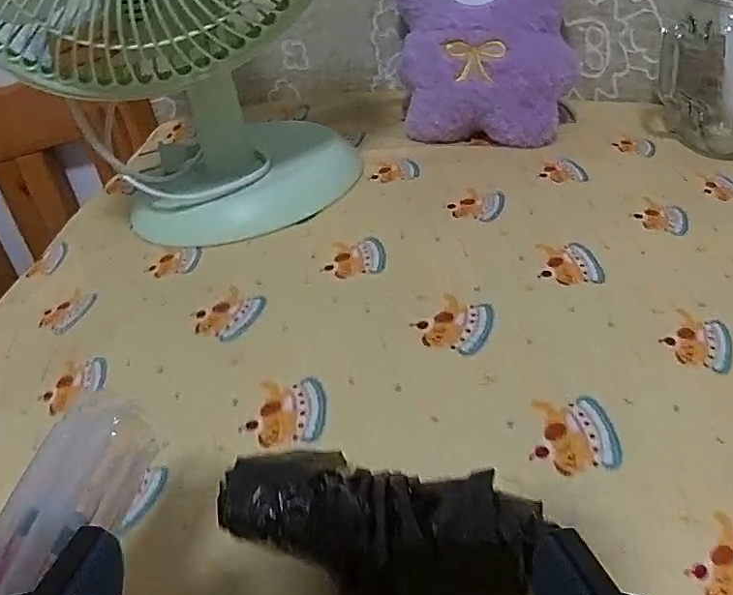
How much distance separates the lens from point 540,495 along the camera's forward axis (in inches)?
7.81

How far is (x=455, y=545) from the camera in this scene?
0.510 feet

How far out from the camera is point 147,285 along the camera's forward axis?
0.347 metres

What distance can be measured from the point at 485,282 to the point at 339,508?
0.568ft

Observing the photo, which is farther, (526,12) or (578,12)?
(578,12)

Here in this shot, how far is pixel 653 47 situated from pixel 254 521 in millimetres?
526

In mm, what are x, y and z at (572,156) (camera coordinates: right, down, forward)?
(152, -107, 416)

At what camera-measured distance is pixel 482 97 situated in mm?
421

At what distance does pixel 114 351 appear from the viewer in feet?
0.981

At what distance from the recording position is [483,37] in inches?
15.79

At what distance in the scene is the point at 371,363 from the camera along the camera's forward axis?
10.49 inches

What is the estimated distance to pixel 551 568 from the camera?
3.98 inches

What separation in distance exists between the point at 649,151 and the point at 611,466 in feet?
1.002

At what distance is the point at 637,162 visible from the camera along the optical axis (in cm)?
40.4

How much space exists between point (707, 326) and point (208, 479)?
23.8 centimetres

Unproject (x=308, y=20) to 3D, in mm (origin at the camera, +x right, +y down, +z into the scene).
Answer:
(-50, -262, 518)

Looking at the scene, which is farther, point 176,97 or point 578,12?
point 176,97

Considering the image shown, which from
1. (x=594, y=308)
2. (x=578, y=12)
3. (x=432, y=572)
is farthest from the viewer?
(x=578, y=12)

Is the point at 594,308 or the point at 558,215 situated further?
the point at 558,215

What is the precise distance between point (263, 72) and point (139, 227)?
236 mm

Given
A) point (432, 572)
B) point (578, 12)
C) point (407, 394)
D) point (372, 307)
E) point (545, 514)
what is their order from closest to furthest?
point (432, 572) < point (545, 514) < point (407, 394) < point (372, 307) < point (578, 12)

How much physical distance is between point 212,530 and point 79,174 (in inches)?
22.24

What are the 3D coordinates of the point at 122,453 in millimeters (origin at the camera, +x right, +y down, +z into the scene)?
(-63, 39, 140)
